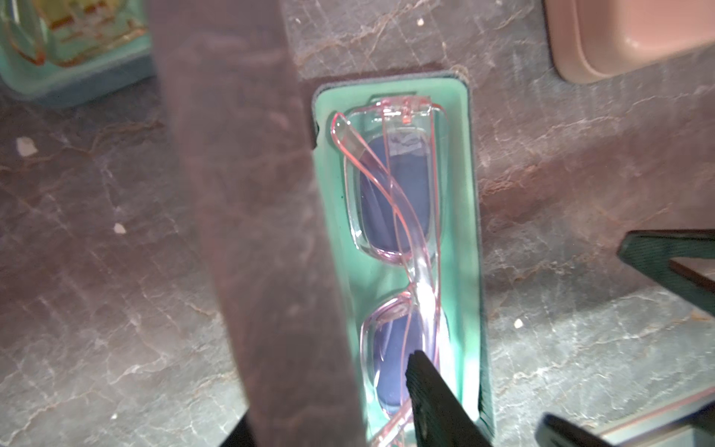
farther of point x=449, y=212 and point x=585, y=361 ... Point x=585, y=361.
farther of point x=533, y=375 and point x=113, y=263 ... Point x=533, y=375.
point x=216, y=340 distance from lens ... 4.6 inches.
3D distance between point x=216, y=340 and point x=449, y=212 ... 4.9 inches.
